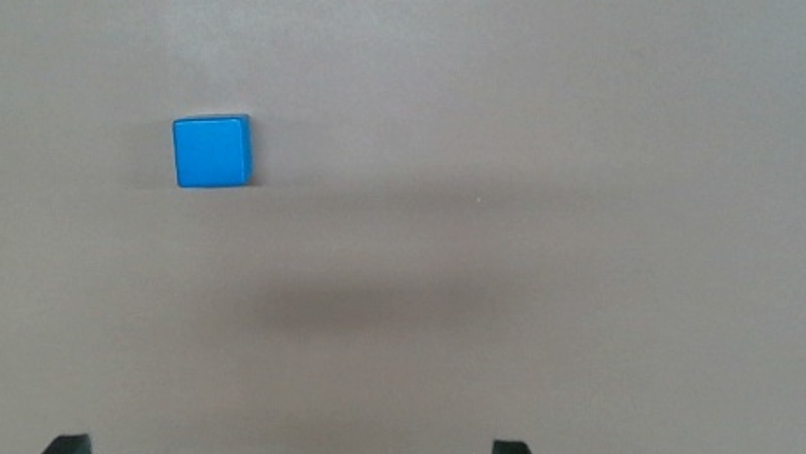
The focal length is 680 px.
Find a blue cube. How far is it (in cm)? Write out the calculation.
Pixel: (211, 144)
Endpoints: (176, 151), (251, 151)
Size in the image = 251 - 176 = 75 px
Real size ≈ 5.4 cm
Distance from the camera = focal length * real size / size in the image = 680 * 5.4 / 75 = 49.0 cm
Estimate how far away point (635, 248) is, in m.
0.556
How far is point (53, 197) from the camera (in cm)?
54.4
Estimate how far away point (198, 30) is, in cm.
51.9
